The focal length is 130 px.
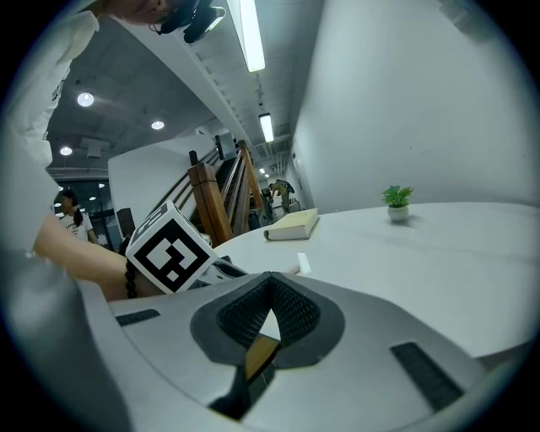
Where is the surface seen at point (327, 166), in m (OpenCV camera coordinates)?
(0.763, -0.613, 1.633)

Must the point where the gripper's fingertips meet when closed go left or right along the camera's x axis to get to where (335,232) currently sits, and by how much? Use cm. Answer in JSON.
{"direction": "right", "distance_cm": 20.1}

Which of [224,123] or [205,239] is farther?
[224,123]

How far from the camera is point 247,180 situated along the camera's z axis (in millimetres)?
2767

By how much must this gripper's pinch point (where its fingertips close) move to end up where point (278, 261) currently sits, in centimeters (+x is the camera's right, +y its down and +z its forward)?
(2.2, 7.3, 19.8)

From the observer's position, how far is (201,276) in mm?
125

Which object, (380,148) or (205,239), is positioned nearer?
(205,239)

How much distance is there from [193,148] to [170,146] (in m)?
1.077

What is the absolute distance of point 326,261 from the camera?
245mm

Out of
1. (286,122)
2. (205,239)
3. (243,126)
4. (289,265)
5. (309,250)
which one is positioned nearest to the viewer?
(205,239)

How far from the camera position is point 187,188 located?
2.638m

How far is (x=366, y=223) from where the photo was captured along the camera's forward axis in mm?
351

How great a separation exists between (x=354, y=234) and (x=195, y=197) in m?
1.049

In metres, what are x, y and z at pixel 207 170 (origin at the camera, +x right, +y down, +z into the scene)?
(-0.513, -0.317, 0.919)

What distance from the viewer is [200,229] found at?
2.072 meters

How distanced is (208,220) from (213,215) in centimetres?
6.3

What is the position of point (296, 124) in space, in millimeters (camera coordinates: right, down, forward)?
(510, -1854, 2401)

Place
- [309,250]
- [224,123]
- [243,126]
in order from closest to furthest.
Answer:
[309,250], [224,123], [243,126]

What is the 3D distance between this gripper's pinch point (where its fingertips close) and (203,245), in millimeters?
67

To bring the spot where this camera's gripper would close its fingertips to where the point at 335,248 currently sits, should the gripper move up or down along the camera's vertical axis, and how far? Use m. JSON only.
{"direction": "down", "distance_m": 0.038}

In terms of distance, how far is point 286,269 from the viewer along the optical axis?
256 mm

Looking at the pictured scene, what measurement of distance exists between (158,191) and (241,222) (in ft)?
5.309

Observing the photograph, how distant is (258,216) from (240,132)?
6.310ft

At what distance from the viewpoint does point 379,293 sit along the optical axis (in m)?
0.125

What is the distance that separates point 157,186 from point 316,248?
2.623 m

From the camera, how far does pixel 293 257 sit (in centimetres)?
30.2

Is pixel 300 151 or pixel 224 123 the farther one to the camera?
pixel 300 151
